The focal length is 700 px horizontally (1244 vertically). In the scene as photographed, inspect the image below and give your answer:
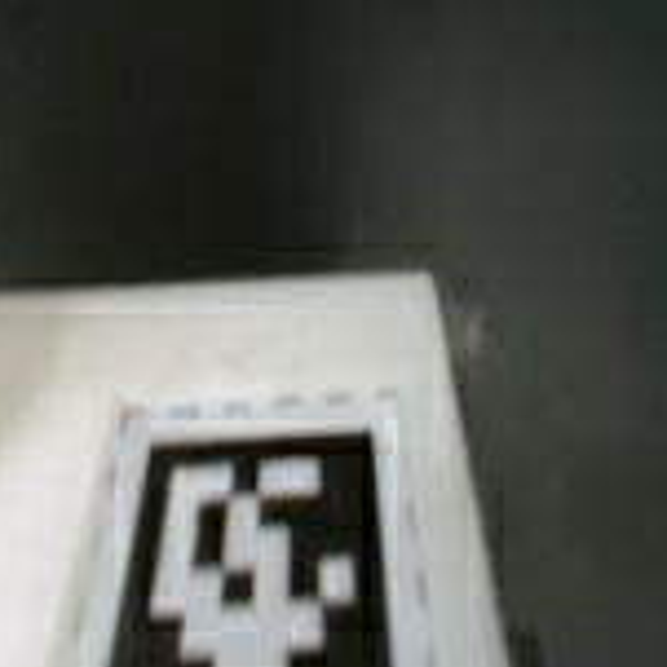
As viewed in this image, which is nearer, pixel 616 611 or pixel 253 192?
pixel 253 192

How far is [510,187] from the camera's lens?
0.124 meters

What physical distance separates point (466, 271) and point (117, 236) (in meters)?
0.064

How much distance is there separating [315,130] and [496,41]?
32 mm

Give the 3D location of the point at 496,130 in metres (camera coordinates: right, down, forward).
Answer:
(0.028, -0.020, 0.121)

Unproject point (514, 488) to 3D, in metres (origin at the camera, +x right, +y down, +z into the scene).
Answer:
(0.038, 0.018, 0.146)

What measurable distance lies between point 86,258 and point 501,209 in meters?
0.075

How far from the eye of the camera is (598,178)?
0.409 ft

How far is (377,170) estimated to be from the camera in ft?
0.402

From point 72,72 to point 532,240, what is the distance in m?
0.082

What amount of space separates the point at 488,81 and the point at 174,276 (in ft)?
0.194

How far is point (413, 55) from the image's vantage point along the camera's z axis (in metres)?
0.116

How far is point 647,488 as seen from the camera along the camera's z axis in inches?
5.79

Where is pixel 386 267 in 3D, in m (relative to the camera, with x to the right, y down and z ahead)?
(0.010, -0.007, 0.128)

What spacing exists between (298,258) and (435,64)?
31 mm

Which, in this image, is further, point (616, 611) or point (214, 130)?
point (616, 611)

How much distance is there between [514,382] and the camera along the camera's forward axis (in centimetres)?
13.8

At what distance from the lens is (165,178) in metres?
0.122

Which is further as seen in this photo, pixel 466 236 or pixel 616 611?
pixel 616 611

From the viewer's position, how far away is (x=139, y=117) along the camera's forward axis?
0.118 m

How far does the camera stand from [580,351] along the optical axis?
0.446 feet
